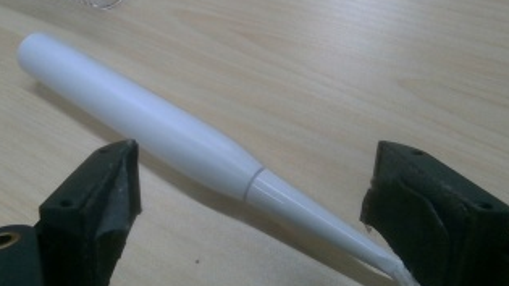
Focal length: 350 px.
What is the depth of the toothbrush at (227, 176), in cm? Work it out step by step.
Physical size ≈ 2.0 cm
Edge pixels: (218, 193), (243, 151)
Size in the image = sqrt((243 - 218)^2 + (193 - 151)^2) = 49 px
Distance from the camera = focal length * physical size / size in the image = 350 * 2.0 / 49 = 14.3 cm
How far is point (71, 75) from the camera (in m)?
0.177
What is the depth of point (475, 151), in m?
0.163
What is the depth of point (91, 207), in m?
0.067
